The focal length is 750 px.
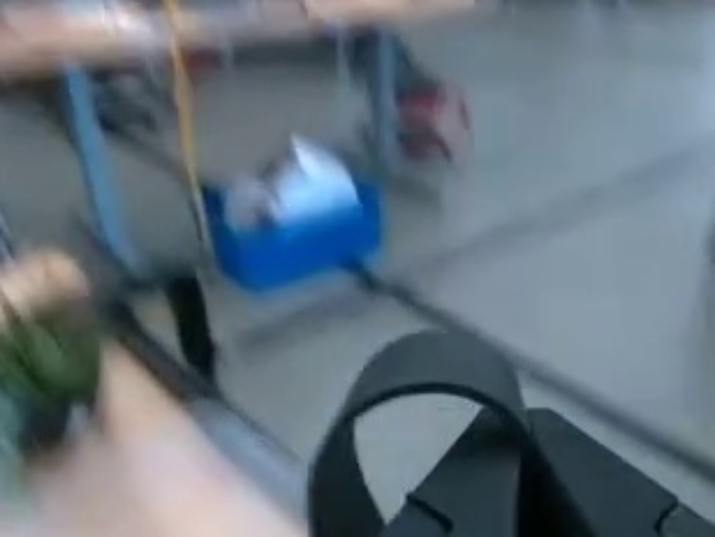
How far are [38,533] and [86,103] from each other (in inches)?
80.71

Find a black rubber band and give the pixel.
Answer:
(389,433)

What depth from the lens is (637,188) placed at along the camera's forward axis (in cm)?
294.5

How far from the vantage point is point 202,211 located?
2509 mm

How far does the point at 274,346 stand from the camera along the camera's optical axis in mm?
2130

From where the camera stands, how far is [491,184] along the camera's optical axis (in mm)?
3076

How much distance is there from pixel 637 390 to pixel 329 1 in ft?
5.26

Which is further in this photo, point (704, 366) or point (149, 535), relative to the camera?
point (704, 366)

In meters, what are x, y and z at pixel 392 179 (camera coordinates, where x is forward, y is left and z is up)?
(3.078, -0.149, 0.359)

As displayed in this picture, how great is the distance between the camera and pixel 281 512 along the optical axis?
0.47m

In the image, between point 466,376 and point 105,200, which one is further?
point 105,200

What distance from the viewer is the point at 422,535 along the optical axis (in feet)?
0.22

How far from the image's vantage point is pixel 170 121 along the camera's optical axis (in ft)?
12.09

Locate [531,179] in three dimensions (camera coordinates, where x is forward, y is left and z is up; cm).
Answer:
(307.8, -72.5, 36.8)

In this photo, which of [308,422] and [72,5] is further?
[72,5]

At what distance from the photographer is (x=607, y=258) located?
2.46 m

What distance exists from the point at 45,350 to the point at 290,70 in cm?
410.9

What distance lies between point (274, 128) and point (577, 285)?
5.817ft
